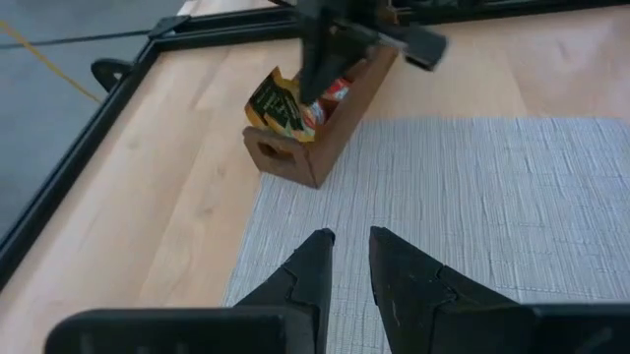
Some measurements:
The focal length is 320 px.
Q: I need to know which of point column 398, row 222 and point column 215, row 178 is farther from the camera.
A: Point column 215, row 178
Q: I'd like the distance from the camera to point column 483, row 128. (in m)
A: 0.335m
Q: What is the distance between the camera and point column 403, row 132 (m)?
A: 0.352m
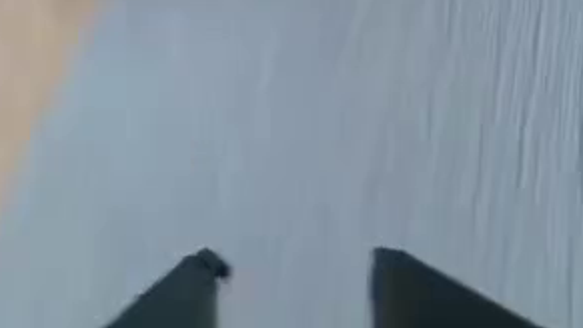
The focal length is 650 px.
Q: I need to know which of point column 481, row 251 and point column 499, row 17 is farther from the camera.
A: Point column 499, row 17
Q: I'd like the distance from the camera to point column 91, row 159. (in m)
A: 0.265m
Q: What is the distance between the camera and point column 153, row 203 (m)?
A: 0.251m
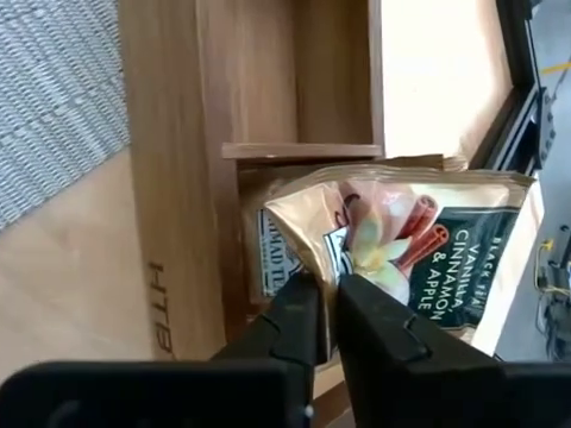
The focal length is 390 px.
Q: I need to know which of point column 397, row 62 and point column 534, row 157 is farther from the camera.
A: Point column 534, row 157
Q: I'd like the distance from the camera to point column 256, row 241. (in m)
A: 0.109m
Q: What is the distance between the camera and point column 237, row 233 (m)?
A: 0.104m
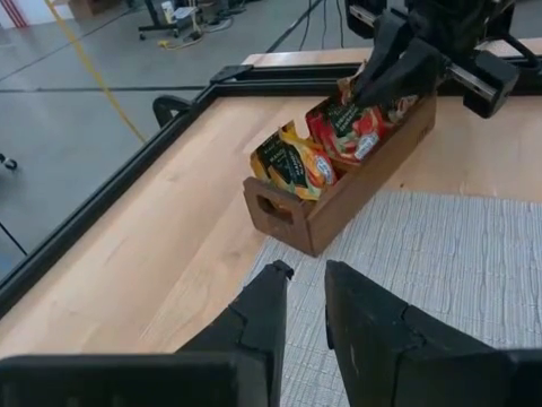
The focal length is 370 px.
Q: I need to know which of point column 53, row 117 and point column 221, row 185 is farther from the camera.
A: Point column 53, row 117
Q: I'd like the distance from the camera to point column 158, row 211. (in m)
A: 0.425m
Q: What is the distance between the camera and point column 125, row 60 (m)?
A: 4.036m
